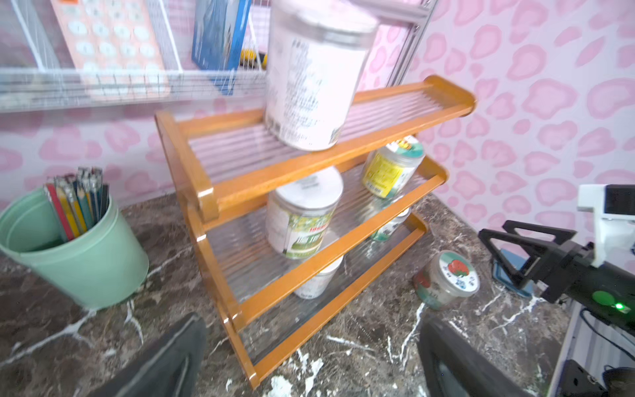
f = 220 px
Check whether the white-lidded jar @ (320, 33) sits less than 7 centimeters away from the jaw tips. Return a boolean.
False

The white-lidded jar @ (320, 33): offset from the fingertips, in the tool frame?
Right by 0.7 centimeters, up by 11.2 centimeters, forward by 11.6 centimeters

